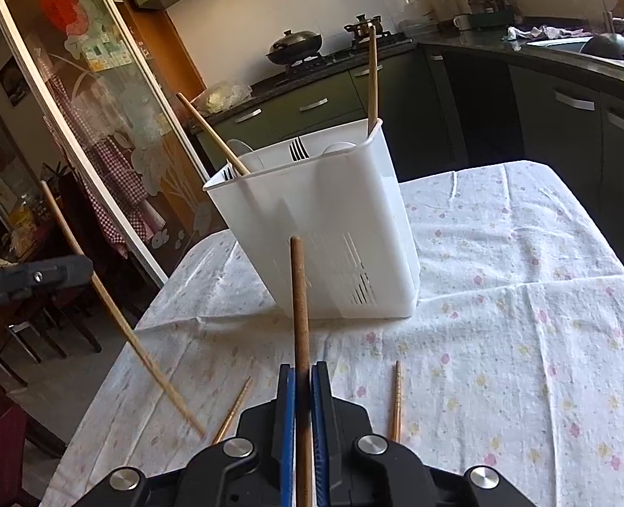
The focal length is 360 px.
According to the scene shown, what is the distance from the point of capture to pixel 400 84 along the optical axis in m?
1.652

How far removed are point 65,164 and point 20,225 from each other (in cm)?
73.2

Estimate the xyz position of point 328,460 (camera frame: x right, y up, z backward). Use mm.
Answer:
(4, -47, -73)

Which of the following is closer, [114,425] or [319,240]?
[319,240]

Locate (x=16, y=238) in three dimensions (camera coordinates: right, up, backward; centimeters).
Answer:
(-181.5, 14.8, -168.5)

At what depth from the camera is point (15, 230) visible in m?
1.731

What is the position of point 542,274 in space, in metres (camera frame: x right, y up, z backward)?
(0.204, -0.014, -0.273)

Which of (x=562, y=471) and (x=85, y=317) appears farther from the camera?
(x=85, y=317)

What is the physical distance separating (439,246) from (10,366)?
136.90 inches

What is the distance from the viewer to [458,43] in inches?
44.27

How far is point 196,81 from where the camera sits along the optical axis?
6.825ft

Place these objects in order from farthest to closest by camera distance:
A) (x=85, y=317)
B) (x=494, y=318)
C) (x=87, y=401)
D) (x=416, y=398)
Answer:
1. (x=85, y=317)
2. (x=87, y=401)
3. (x=494, y=318)
4. (x=416, y=398)

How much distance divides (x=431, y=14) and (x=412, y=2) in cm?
14.5

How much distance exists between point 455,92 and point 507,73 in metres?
0.565

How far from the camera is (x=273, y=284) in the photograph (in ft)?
1.088

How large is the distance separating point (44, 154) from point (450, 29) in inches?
122.05

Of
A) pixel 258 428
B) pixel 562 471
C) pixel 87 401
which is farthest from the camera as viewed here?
pixel 87 401

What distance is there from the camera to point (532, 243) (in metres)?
0.306

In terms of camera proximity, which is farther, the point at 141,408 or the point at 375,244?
the point at 141,408

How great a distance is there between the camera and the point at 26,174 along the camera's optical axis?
2473mm

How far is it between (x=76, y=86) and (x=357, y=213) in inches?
53.16

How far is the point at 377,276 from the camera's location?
27.9 centimetres

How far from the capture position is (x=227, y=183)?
266 millimetres
